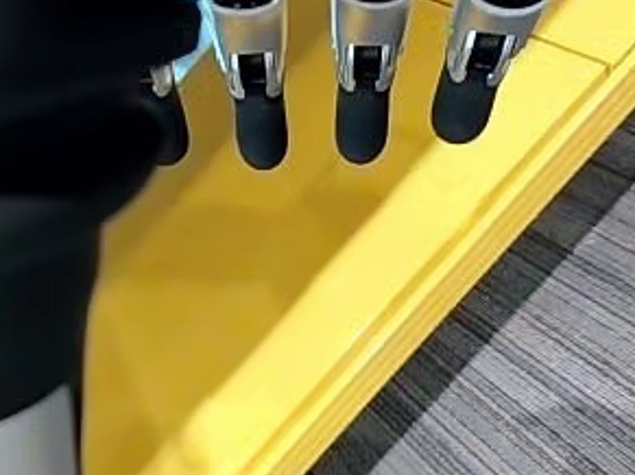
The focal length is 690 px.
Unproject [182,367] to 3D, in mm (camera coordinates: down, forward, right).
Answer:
(110, 575, -114)

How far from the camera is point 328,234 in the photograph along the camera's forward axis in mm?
552

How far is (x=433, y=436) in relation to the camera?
2.034ft

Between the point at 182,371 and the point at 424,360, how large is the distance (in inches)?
9.17

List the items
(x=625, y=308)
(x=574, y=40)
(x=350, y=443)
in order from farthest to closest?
(x=350, y=443), (x=625, y=308), (x=574, y=40)

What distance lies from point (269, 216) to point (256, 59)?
0.43m

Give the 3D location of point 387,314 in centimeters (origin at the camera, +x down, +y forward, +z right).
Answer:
(5.6, 49.2, 5.0)

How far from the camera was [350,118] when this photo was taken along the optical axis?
0.610ft

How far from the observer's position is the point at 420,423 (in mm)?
632

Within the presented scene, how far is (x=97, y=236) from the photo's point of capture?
6.3cm

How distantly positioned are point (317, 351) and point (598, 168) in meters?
0.34

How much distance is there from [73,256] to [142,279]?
610mm

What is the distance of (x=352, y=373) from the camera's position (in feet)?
1.60

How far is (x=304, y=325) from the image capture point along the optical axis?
52.5 centimetres

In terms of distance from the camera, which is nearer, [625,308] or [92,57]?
[92,57]

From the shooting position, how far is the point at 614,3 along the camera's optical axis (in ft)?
1.58

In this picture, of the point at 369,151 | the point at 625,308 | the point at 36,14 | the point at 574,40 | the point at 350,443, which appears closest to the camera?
the point at 36,14

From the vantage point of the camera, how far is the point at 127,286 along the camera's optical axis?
2.165ft

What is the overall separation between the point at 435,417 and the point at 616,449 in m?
0.15

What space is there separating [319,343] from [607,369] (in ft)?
0.82

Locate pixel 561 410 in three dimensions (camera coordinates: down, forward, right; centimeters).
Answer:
(14.7, 57.5, 20.6)

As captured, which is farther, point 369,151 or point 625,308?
point 625,308

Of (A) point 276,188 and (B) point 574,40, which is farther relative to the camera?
(A) point 276,188
